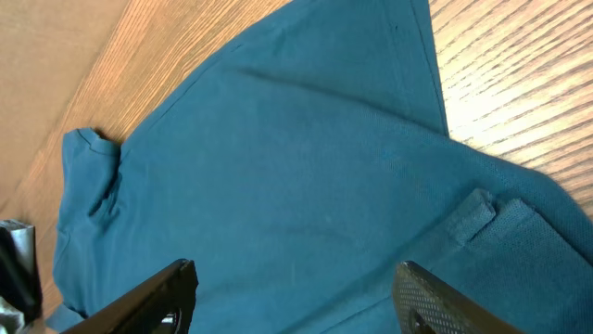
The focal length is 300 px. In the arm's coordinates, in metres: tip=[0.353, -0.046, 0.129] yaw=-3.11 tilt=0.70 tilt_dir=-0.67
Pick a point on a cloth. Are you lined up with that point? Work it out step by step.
Cloth: pixel (291, 177)
Where the gripper would land if it went straight down: (400, 216)
Gap right in the picture ≈ -0.093 m
Gap up in the picture ≈ 0.025 m
Picture right, in the arm's axes = (cos(yaw), sin(yaw)) = (cos(-3.11), sin(-3.11)) = (-1.000, -0.032)
Picture up, in the arm's axes = (-sin(yaw), cos(yaw)) = (0.032, -1.000)
Move = gap right × picture right + gap up × picture up = -0.093 × (-1.000, -0.032) + 0.025 × (0.032, -1.000) = (0.094, -0.022) m
Goal = tip + move = (0.353, -0.046) + (0.094, -0.022) = (0.447, -0.068) m
Distance to move = √(0.094² + (-0.022)²) = 0.097 m
Lined up (within 0.02 m)? 0.097 ≥ 0.02, so no
